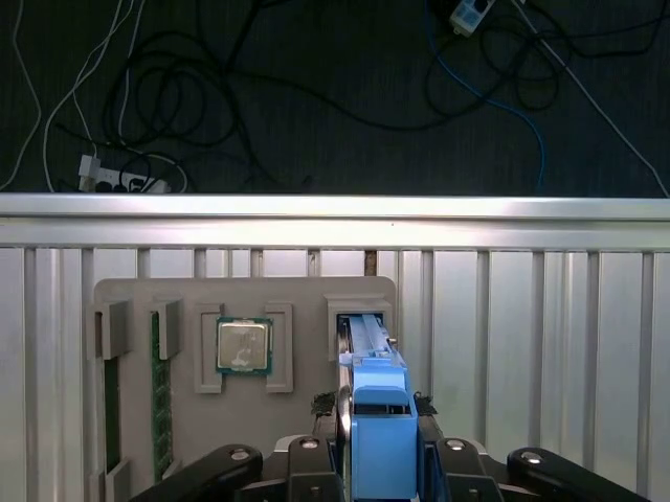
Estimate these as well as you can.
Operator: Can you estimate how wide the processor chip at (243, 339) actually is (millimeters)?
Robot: About 35 millimeters.
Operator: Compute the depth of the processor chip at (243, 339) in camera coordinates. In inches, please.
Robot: About 10.6 inches.
